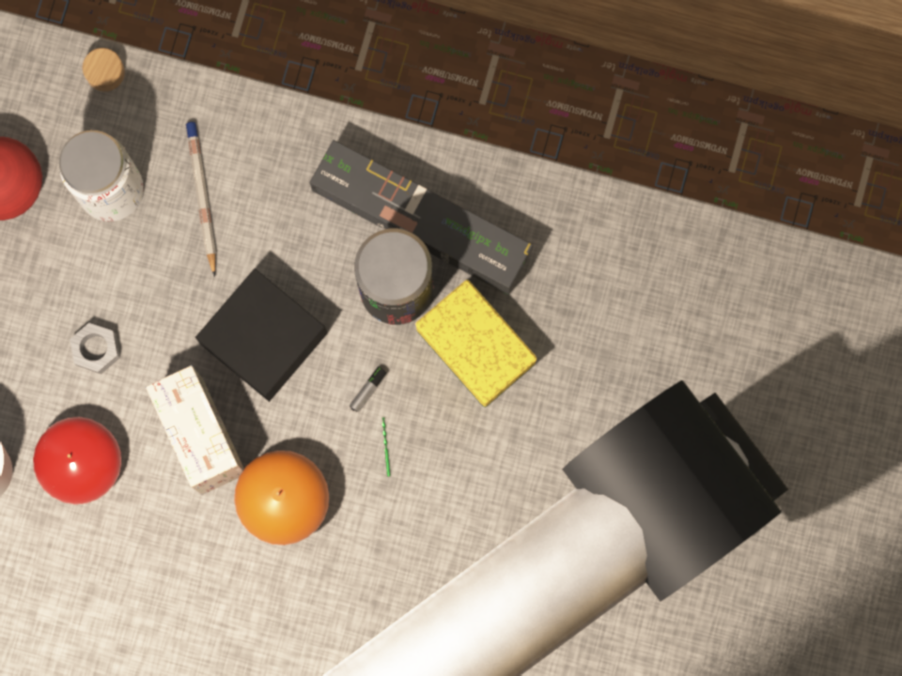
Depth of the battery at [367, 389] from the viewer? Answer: 2.13 m.
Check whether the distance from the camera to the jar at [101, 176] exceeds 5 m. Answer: Nope.
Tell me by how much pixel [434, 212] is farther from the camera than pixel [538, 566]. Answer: 0.70 m.
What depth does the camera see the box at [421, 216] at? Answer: 2.12 m.
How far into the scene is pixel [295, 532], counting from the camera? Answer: 2.06 m.
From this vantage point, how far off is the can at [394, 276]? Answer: 2.03 m.
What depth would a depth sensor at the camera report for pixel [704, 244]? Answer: 2.16 m.
